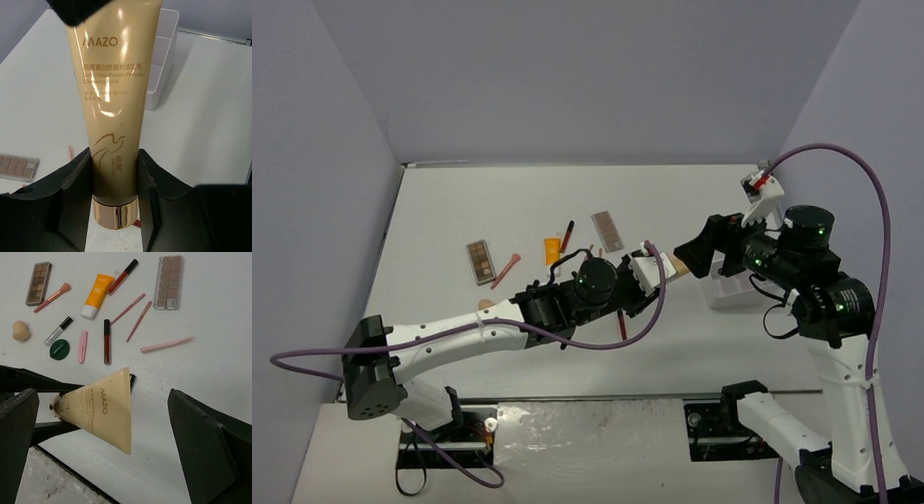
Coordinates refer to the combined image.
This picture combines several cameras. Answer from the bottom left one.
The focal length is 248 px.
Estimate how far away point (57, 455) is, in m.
0.512
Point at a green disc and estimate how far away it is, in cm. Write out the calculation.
Position in the image: (59, 350)
Edges: (59, 339), (59, 360)
Size in pixels = 360 - 339 = 21 px
Physical size ≈ 5.0 cm
Distance = focal length * physical size / size in pixels = 248 * 5.0 / 21 = 59.0 cm
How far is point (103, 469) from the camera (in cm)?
47.1
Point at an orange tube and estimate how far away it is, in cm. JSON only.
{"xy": [96, 294], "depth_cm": 57.8}
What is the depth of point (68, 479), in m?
0.488
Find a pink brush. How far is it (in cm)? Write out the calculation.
Position in the image: (53, 297)
Edges: (38, 311), (69, 284)
Size in pixels = sqrt((69 - 38)^2 + (311 - 284)^2) = 41 px
Physical size ≈ 10.9 cm
Distance = focal length * physical size / size in pixels = 248 * 10.9 / 41 = 65.9 cm
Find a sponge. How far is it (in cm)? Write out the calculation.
Position in the image: (20, 330)
Edges: (21, 321), (21, 342)
Size in pixels = 342 - 321 = 21 px
Physical size ≈ 5.3 cm
Distance = focal length * physical size / size in pixels = 248 * 5.3 / 21 = 62.6 cm
